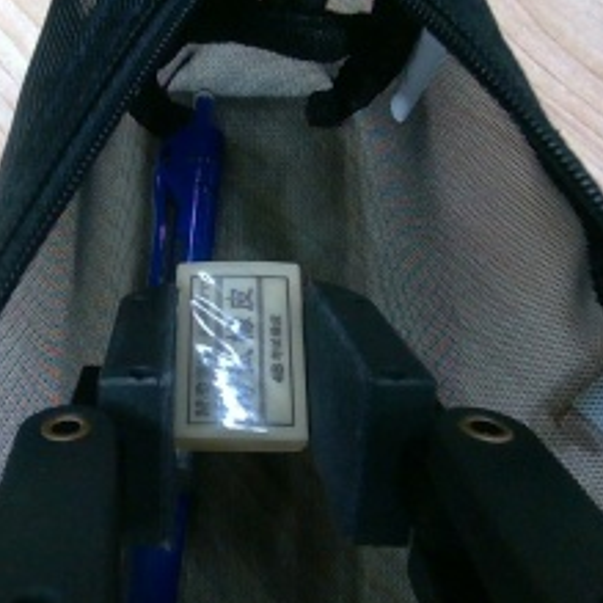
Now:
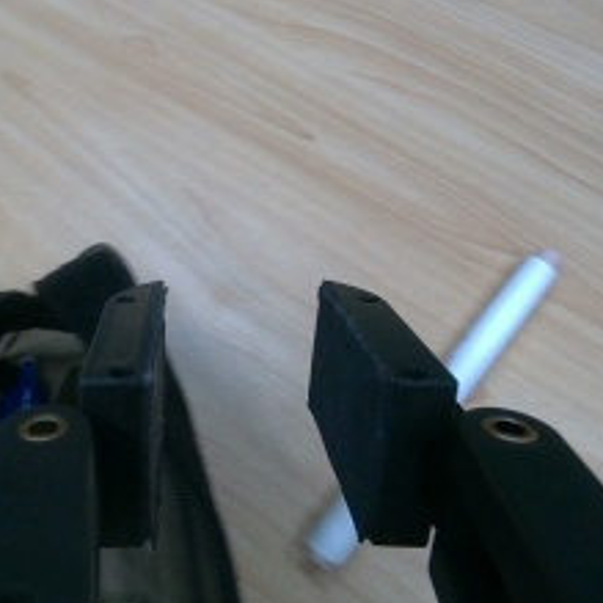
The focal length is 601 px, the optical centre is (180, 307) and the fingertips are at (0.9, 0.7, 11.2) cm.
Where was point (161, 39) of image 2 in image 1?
out of view
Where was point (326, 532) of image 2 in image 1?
[600, 397]
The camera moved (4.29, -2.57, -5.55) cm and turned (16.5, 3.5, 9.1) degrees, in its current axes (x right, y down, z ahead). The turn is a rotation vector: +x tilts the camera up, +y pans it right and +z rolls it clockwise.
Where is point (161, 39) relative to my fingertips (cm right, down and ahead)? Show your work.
Match in image 1: out of view, so can't triangulate
Depth ~ 30.2 cm
Right of the camera = (x - centre x) * depth / focal length = (161 - 180) * 30.2 / 601 = -1.0 cm
Down from the camera = (y - centre y) * depth / focal length = (39 - 307) * 30.2 / 601 = -13.5 cm
From the fingertips = (right, down, depth) - fingertips = (-1.0, -13.5, 30.2) - (0.9, 0.7, 11.2) = (-1.9, -14.2, 19.0) cm
Is that point where the fingertips would close? no
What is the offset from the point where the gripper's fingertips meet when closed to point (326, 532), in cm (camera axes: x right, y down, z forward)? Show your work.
Match in image 1: (600, 397)
Lens distortion: small
Corrected for the turn = (600, 397) rotated by (-16.5, -3.5, -9.1) degrees = (598, 509)
Disparity in x = 598 - 326 = 272 px
Pixels from centre = 598 - 180 = 418 px
Depth = (focal length * move right - pixels from centre * move ahead) / disparity = (601 * 4.29 - 418 * (-5.55)) / 272 = (2578.29 - (-2319.9)) / 272 = 4898.19 / 272 = 18.0 cm
Right of the camera = (x - centre x) * depth / focal length = (326 - 180) * 18.0 / 601 = 4.4 cm
Down from the camera = (y - centre y) * depth / focal length = (532 - 307) * 18.0 / 601 = 6.7 cm
From the fingertips = (right, down, depth) - fingertips = (4.4, 6.7, 18.0) - (0.9, 0.7, 11.2) = (3.5, 6.0, 6.8) cm
Is that point where the fingertips would close? no
